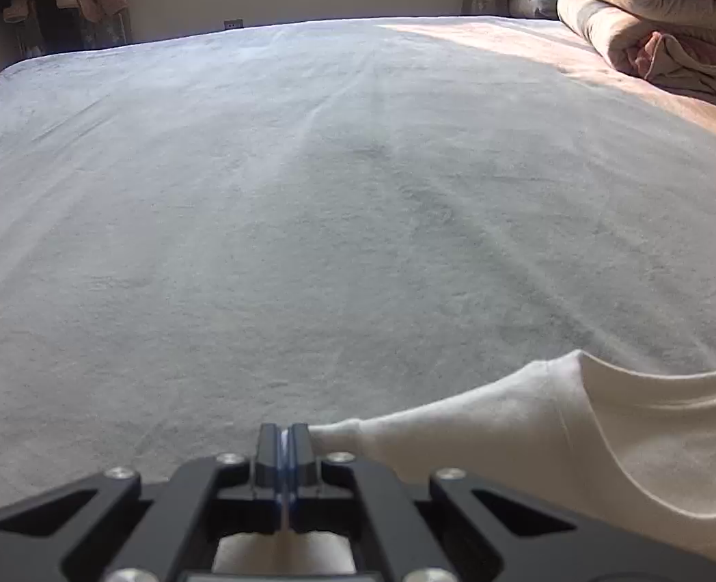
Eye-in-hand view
**Give me the direct distance from the surface at 445,3 to the surface at 18,166. Report lengths in cm. Reply in plain English.**
As the crow flies, the surface at 445,3 to the surface at 18,166 is 200.3 cm.

**Depth to the surface at 338,102, please. Report lengths in cm. Reply in plain English.**
From where the picture was taken, the surface at 338,102 is about 53.9 cm away.

**Find the distance between the surface at 251,522 and the surface at 576,128. Report lengths in cm. Reply in plain English.**
The surface at 251,522 and the surface at 576,128 are 51.0 cm apart.

**Which one is more in the foreground, the surface at 445,3 or the surface at 251,522? Reply in plain English.**
Of the surface at 251,522 and the surface at 445,3, the one nearer the lens is the surface at 251,522.

**Report the point-to-point distance between the surface at 338,102 and the surface at 320,367. Report lengths in cm. Reply in plain English.**
The distance separating the surface at 338,102 and the surface at 320,367 is roughly 39.0 cm.

**Could you check which is nearer to the camera, the surface at 341,330 or the surface at 18,166? Reply in plain English.**
Of the surface at 341,330 and the surface at 18,166, the lower depth value goes to the surface at 341,330.

**Which one is more distant from the lens: the surface at 320,367 or the surface at 576,128? Reply in plain English.**
Between the surface at 576,128 and the surface at 320,367, the one that lies farther from the camera is the surface at 576,128.

